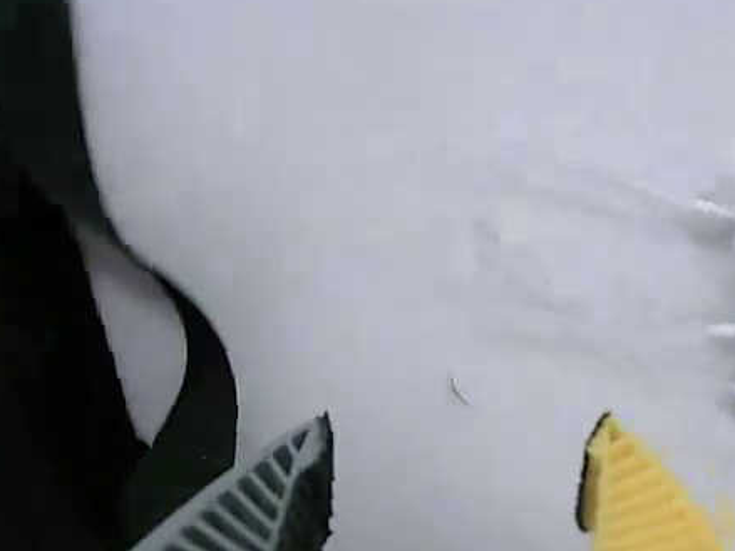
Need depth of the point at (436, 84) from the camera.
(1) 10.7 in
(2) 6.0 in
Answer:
(1)
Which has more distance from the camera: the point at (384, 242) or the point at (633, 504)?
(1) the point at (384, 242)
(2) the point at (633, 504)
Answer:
(1)
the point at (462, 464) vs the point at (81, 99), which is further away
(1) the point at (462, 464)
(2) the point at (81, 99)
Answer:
(2)
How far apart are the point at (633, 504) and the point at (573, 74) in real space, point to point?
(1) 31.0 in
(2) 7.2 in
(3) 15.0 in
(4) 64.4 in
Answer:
(2)
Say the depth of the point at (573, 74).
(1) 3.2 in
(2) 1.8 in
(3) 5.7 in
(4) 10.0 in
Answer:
(4)
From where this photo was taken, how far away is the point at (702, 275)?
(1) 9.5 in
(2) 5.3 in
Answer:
(1)
